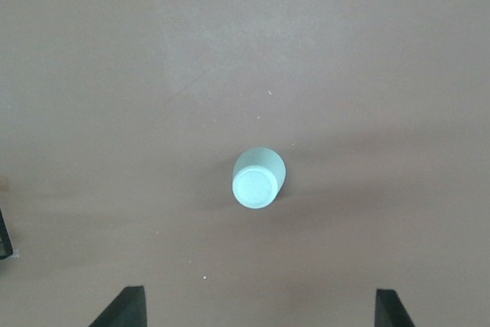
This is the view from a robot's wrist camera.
Relative to my fingers, the light blue cup is on my left.
Along the gripper's pointing direction, the light blue cup lies ahead of the fingertips by 13 inches.
